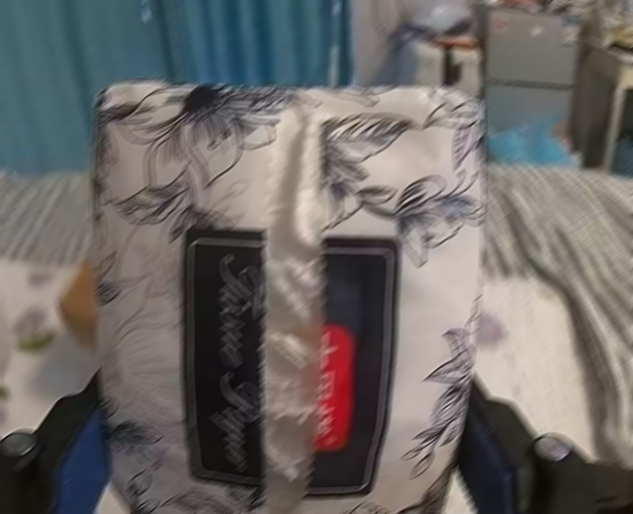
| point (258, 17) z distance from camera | 1.9 m. |
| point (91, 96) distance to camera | 1.4 m. |
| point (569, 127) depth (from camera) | 1.8 m. |
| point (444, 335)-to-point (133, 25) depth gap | 1.6 m. |
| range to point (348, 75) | 2.0 m. |
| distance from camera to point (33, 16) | 1.1 m. |
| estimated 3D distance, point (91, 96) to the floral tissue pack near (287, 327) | 1.7 m. |
